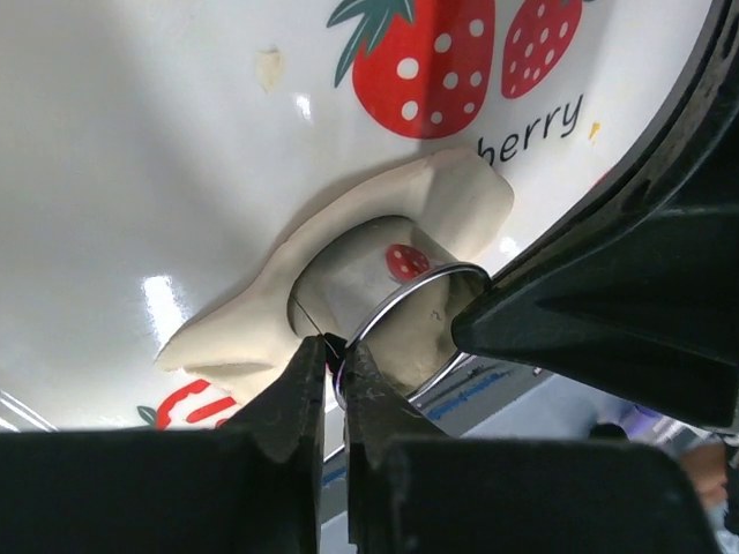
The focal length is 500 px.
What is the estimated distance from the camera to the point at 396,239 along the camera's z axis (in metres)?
0.149

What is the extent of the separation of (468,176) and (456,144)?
0.043 feet

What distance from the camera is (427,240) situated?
15.4cm

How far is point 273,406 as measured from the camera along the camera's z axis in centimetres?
8.8

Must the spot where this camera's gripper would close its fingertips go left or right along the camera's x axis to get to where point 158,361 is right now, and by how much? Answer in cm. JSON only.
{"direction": "left", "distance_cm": 4.8}

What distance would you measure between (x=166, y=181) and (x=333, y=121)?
4.2 cm

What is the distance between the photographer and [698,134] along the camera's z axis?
97 millimetres

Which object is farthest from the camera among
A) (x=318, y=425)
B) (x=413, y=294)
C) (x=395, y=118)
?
(x=413, y=294)

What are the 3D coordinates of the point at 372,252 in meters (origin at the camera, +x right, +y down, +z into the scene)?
(0.001, -0.007, 0.144)

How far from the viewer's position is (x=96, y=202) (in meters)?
0.098

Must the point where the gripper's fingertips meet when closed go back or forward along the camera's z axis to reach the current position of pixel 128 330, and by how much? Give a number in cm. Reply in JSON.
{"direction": "back", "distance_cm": 2.6}

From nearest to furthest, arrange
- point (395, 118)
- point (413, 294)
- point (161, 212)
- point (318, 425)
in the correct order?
point (318, 425) < point (161, 212) < point (395, 118) < point (413, 294)

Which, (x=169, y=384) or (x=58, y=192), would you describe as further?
(x=169, y=384)

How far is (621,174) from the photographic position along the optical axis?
0.127 m

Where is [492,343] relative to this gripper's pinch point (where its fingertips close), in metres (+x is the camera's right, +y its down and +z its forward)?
(0.049, 0.000, 0.008)

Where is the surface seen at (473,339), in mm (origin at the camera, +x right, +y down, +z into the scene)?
(33, 20, 158)

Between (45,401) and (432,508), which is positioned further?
(45,401)

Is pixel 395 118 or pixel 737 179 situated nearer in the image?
pixel 737 179

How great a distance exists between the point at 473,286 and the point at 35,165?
11.8 centimetres

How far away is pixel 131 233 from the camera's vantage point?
10.7cm

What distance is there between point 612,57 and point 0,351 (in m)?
0.203

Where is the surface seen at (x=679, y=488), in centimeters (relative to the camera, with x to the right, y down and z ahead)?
(2.0, 1.4, 3.3)

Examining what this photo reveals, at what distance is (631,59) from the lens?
0.183 meters

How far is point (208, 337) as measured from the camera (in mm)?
141

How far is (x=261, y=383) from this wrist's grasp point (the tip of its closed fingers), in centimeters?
3.8

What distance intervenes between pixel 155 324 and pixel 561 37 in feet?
0.476

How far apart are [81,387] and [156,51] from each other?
0.289ft
